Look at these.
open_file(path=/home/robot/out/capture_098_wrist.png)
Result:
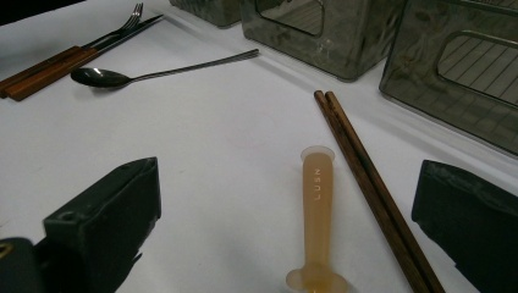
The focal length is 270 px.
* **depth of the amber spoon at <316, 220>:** 5.3 inches
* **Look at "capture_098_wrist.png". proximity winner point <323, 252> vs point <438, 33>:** point <323, 252>
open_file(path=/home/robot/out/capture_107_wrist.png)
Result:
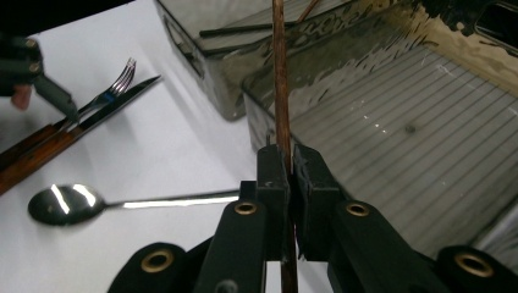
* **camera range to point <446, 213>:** 7.8 inches
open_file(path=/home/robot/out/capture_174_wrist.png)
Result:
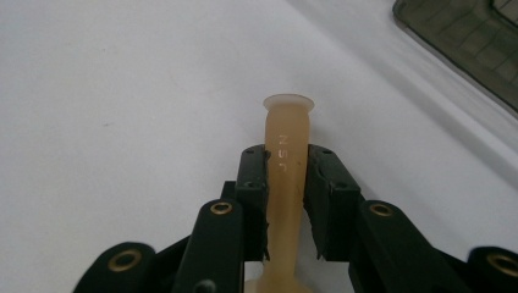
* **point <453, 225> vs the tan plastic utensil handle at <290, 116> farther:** point <453, 225>
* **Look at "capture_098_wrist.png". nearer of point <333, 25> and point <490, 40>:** point <490, 40>
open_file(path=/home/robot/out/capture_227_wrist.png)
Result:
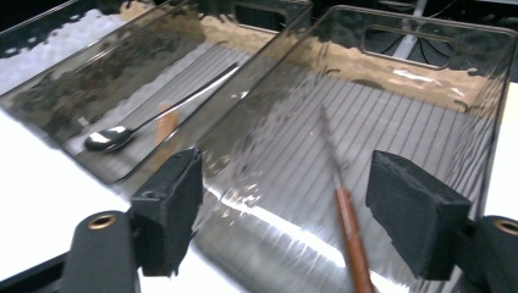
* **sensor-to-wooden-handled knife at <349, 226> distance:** 7.4 inches
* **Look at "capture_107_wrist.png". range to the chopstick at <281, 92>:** 3.8 inches
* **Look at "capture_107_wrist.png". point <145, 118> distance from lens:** 10.7 inches
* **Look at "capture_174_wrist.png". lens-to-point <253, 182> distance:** 2.9 inches
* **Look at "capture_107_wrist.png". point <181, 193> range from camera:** 8.7 inches
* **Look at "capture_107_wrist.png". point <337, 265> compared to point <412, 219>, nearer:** point <337, 265>
